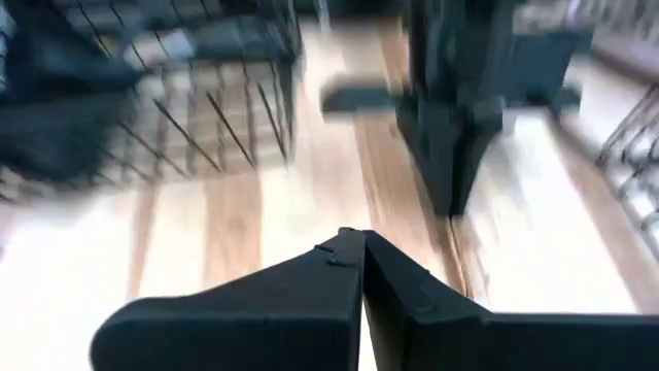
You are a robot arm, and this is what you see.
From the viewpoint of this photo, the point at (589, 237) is 26.6 cm away.
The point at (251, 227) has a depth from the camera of 27.9 cm.
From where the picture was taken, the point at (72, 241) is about 27.7 cm away.
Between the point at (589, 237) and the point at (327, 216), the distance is 21.1 cm.
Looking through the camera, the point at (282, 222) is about 28.0 cm away.
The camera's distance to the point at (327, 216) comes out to 28.2 cm.
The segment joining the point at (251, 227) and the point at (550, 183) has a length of 26.1 cm.
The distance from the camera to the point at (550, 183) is 29.0 cm.
